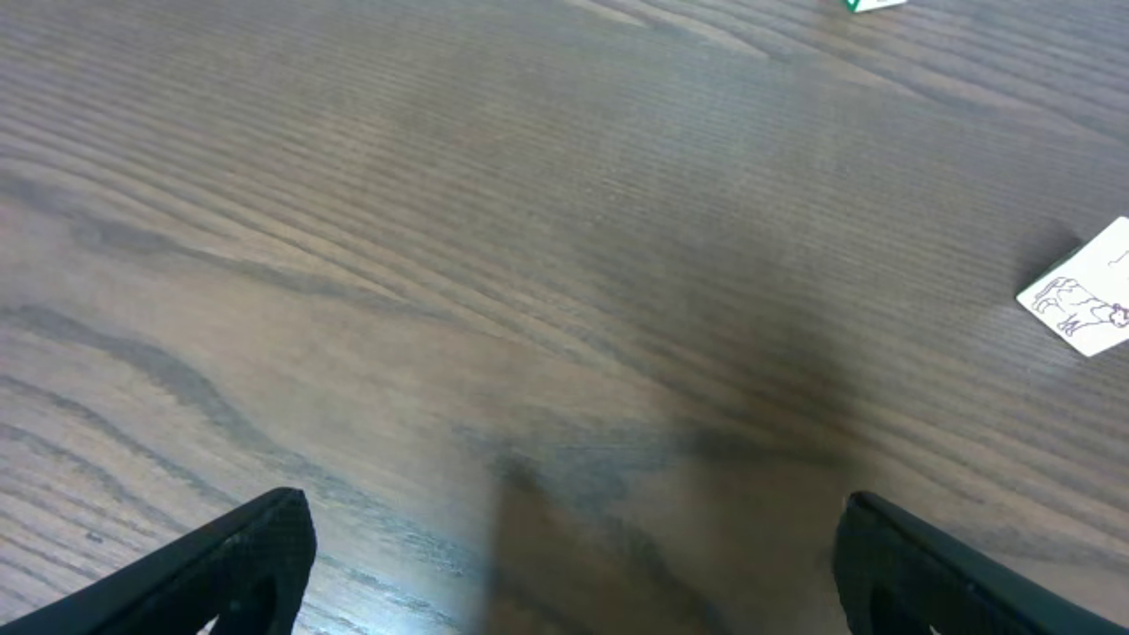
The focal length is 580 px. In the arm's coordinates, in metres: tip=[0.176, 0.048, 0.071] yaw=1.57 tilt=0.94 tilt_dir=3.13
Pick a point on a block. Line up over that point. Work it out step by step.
Block: pixel (1076, 298)
Spot straight below the gripper: (560, 563)
Offset right in the picture ≈ 0.175 m
Offset up in the picture ≈ 0.083 m
Picture right, in the arm's axes = (cos(yaw), sin(yaw)) = (cos(1.57), sin(1.57)) = (0.001, 1.000)
Picture up, in the arm's axes = (-sin(yaw), cos(yaw)) = (-1.000, 0.001)
Move = offset right × picture right + offset up × picture up = 0.175 × (0.001, 1.000) + 0.083 × (-1.000, 0.001) = (-0.083, 0.175) m
New position = tip + move = (0.176, 0.048) + (-0.083, 0.175) = (0.093, 0.223) m
Length of the move = √((-0.083)² + 0.175²) = 0.194 m
Lined up to begin with (within 0.02 m)? 0.194 ≥ 0.02, so no
